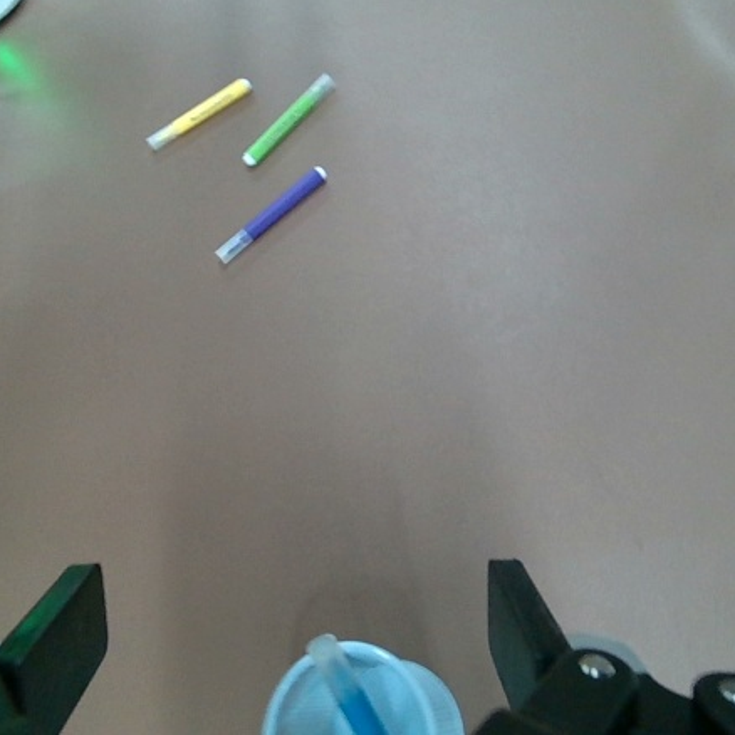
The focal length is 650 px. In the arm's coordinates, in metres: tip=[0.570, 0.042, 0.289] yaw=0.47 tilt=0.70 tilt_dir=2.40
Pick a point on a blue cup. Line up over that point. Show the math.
Blue cup: pixel (286, 703)
Going straight down, the gripper lands at: (456, 653)
Gap right in the picture ≈ -0.080 m
Gap up in the picture ≈ -0.027 m
Picture right, in the arm's axes = (cos(yaw), sin(yaw)) = (cos(0.47), sin(0.47)) = (0.892, 0.453)
Picture up, in the arm's axes = (-sin(yaw), cos(yaw)) = (-0.453, 0.892)
Move = gap right × picture right + gap up × picture up = -0.080 × (0.892, 0.453) + (-0.027) × (-0.453, 0.892) = (-0.059, -0.060) m
New position = tip + move = (0.570, 0.042) + (-0.059, -0.060) = (0.511, -0.018) m
Length of the move = √((-0.059)² + (-0.060)²) = 0.084 m
Lined up before the move (within 0.02 m)? 0.084 ≥ 0.02, so no
